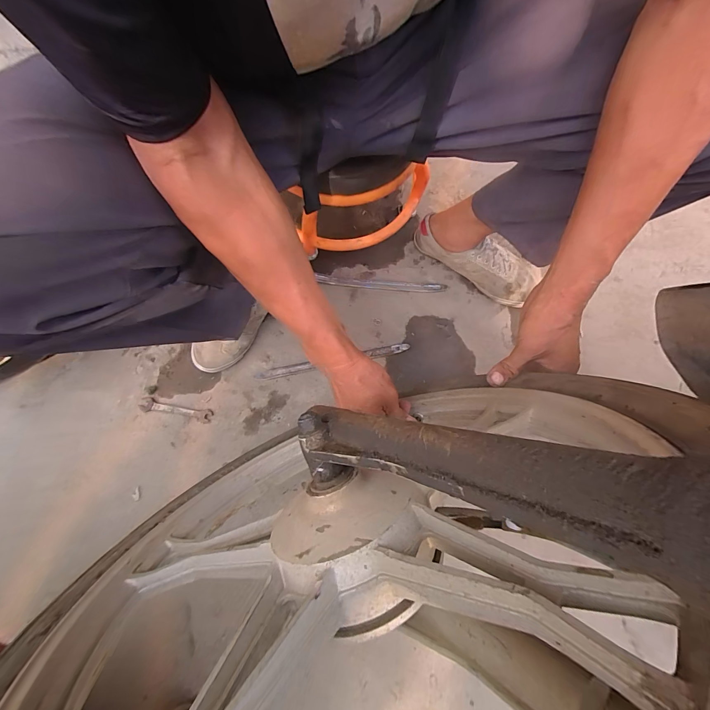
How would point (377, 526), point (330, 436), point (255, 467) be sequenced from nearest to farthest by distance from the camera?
point (377, 526)
point (330, 436)
point (255, 467)

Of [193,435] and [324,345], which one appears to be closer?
[324,345]

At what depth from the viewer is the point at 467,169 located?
0.728 metres

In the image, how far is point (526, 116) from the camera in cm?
32.7

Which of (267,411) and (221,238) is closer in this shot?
(221,238)

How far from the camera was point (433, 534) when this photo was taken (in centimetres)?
23.0

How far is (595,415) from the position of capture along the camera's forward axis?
26.1cm

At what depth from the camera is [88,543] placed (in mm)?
543

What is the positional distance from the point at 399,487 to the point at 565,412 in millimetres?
163

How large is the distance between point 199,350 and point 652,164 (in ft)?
2.096

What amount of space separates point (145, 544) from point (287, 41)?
44.6 centimetres

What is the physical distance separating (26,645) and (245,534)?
0.159m

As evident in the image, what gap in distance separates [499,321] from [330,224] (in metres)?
0.408

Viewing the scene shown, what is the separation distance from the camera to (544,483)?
11.9 centimetres

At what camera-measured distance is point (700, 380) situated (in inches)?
11.98

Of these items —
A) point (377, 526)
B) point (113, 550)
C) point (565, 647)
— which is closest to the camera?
point (565, 647)

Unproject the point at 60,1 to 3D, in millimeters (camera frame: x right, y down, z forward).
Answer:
(-151, -181, 169)

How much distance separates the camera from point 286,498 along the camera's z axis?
22.56 inches

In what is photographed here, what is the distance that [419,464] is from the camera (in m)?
0.172

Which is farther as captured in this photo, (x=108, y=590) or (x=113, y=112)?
(x=108, y=590)

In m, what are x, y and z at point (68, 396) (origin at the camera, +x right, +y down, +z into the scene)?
(-0.523, 0.075, 0.602)

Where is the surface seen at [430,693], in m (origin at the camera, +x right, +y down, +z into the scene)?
(0.120, 0.541, 0.527)

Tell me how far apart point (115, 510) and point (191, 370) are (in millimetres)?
262
